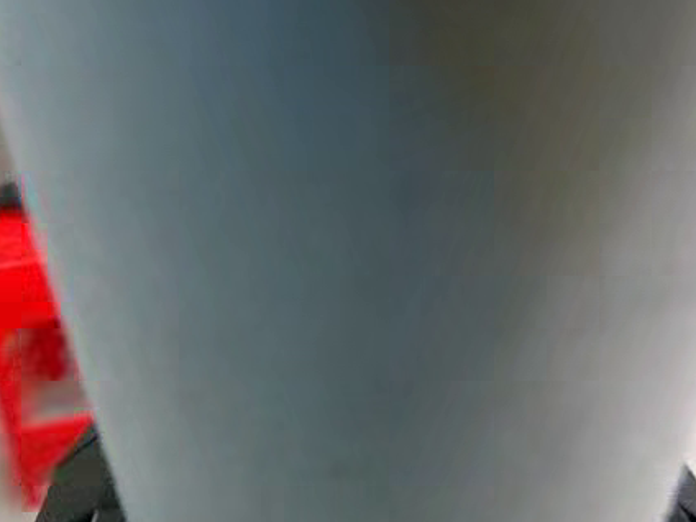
distance from camera to point (123, 240)?
a. 33 millimeters b. 66 millimeters c. 47 millimeters
c. 47 millimeters
Tell me if point (659, 189) is nearer to the camera than 60 millimeters.
a. No b. Yes
b. Yes
What's the camera depth reading for point (380, 206)?
a. 199 millimeters b. 20 millimeters c. 92 millimeters d. 42 millimeters
d. 42 millimeters
Estimate depth: point (63, 15).
a. 40 millimeters b. 29 millimeters
a. 40 millimeters
Is point (220, 388) more than 20 millimeters from where the picture was taken?
a. No b. Yes
b. Yes
Depth reading at point (554, 347)?
a. 70 millimeters b. 99 millimeters c. 50 millimeters d. 35 millimeters
c. 50 millimeters
